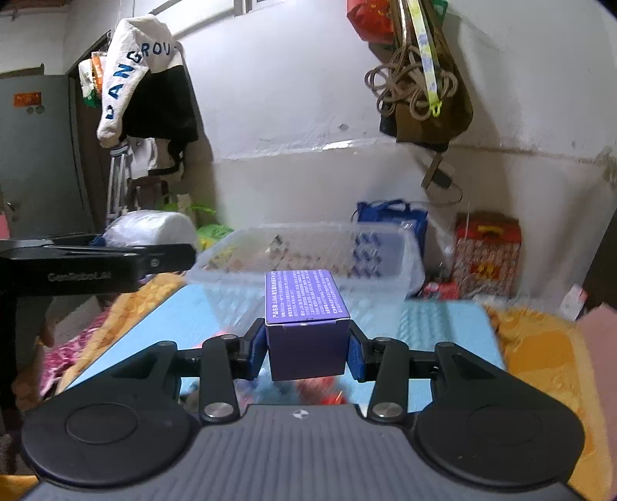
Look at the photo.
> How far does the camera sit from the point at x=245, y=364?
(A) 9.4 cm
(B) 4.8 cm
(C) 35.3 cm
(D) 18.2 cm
(A)
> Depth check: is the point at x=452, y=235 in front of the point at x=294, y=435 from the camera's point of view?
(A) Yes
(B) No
(B)
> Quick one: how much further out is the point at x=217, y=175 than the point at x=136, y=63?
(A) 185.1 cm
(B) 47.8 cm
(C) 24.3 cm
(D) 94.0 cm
(B)
